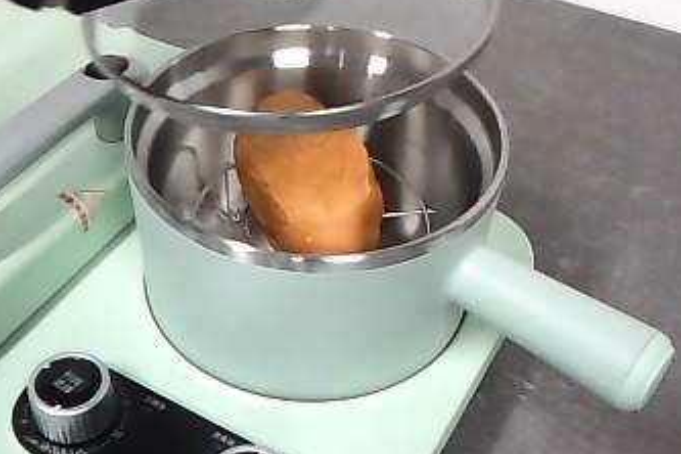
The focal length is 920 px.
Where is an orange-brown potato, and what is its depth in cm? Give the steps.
Position in the image: (313, 191)
Edge pixels: (245, 195), (378, 189)
Apparent size = sqrt((378 - 245)^2 + (195 - 189)^2) = 133 px
Actual size ≈ 5.5 cm
Distance from the camera = focal length * actual size / apparent size = 920 * 5.5 / 133 = 38.0 cm
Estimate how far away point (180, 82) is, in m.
0.40
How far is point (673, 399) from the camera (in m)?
0.46
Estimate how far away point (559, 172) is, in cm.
58.1
